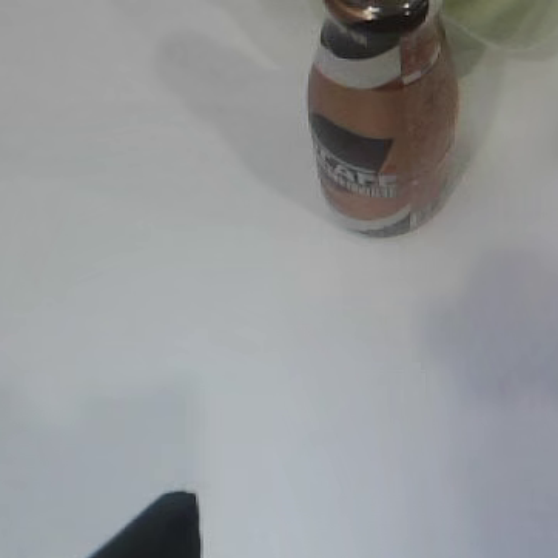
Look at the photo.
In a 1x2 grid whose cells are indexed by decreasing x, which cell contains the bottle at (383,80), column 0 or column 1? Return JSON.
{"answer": "column 0"}
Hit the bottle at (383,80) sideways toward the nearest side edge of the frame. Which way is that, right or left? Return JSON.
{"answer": "right"}
